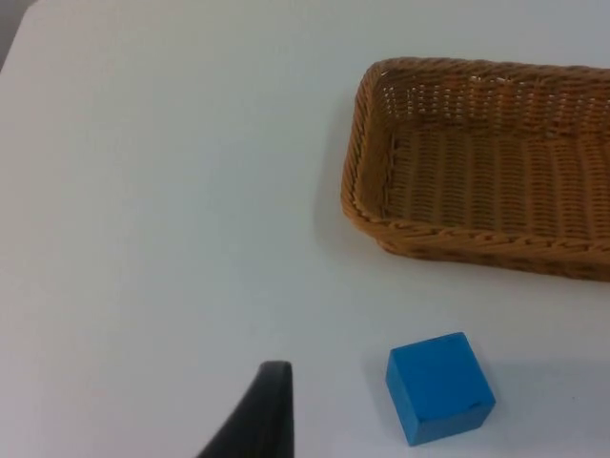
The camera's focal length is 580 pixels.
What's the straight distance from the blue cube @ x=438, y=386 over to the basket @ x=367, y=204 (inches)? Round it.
Around 6 inches

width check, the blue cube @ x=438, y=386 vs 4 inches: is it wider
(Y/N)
N

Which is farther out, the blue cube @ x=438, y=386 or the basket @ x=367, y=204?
The basket

